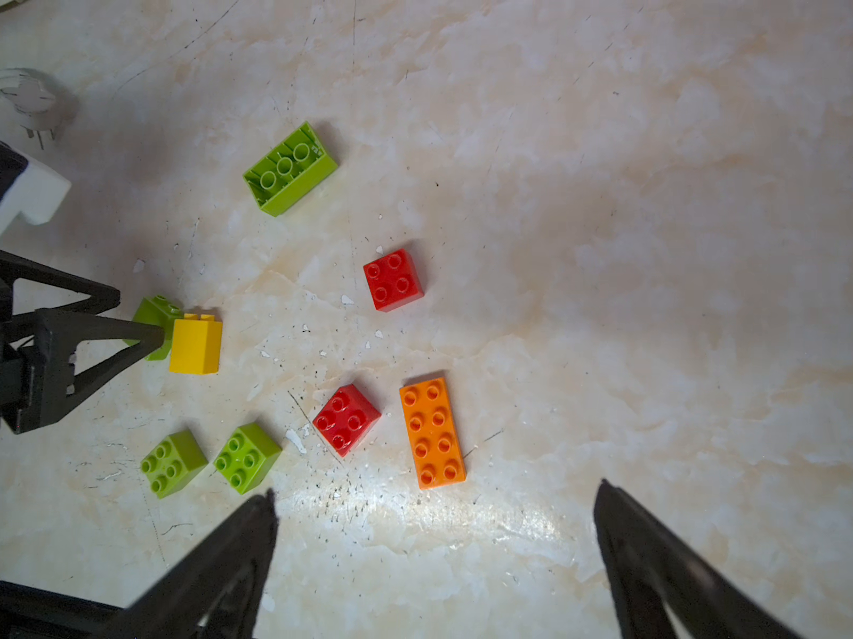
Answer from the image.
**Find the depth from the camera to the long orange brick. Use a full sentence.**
By my estimate, the long orange brick is 240 mm from the camera.

